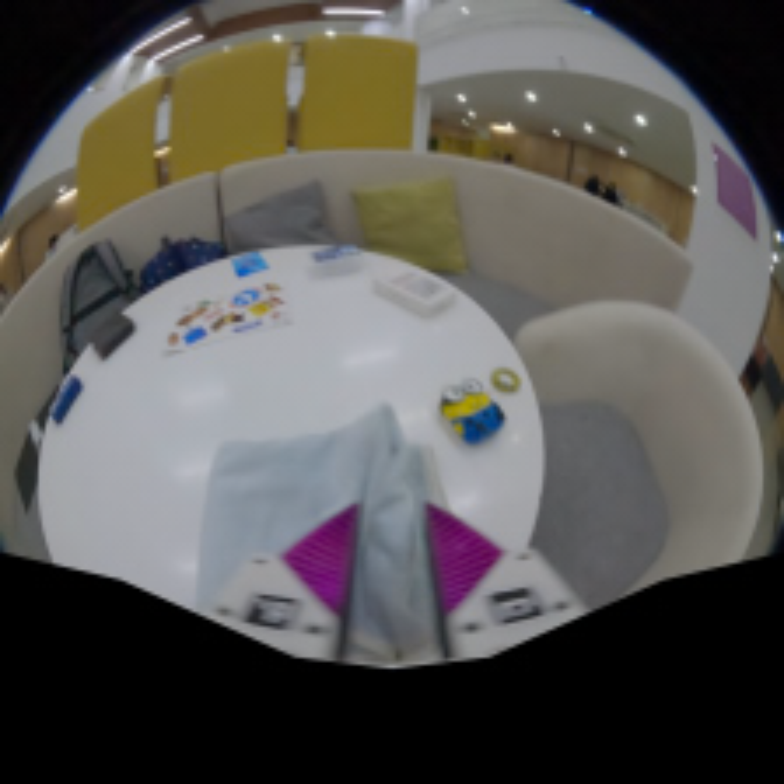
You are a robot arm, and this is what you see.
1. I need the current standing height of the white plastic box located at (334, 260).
3.6 centimeters
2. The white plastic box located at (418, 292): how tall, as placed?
2.4 centimeters
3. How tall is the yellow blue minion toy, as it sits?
2.9 centimeters
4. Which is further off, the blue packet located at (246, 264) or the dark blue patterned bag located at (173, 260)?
The dark blue patterned bag
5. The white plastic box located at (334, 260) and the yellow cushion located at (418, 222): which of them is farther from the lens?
The yellow cushion
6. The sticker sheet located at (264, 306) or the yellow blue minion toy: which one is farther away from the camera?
The sticker sheet
